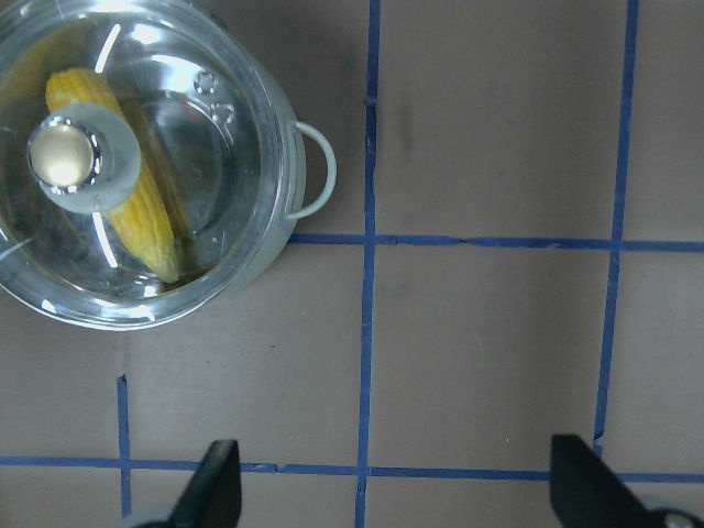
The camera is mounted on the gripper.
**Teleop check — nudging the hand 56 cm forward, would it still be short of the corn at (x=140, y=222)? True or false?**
False.

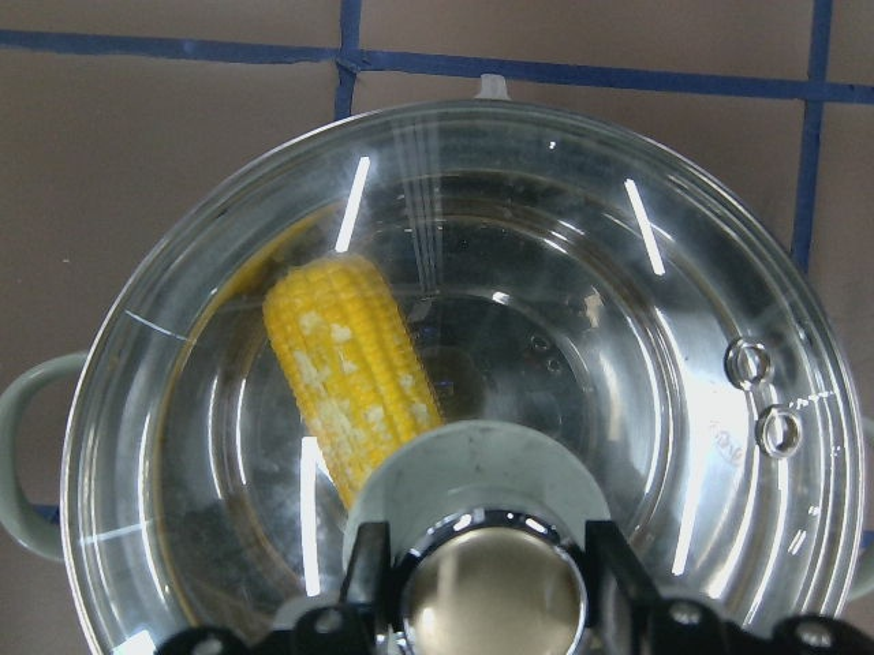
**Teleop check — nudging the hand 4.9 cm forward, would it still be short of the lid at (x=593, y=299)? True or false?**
True.

